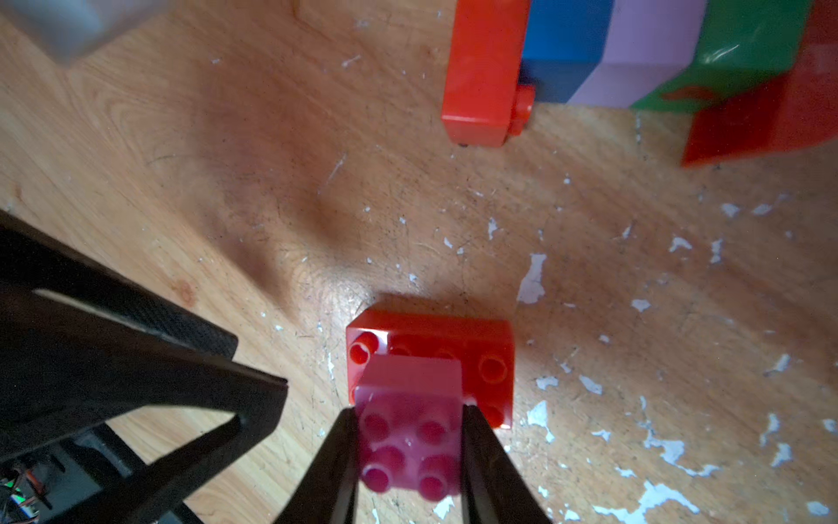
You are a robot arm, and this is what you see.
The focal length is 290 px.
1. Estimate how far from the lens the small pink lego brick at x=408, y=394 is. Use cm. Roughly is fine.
8 cm
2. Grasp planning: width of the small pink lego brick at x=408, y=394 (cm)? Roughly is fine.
3 cm
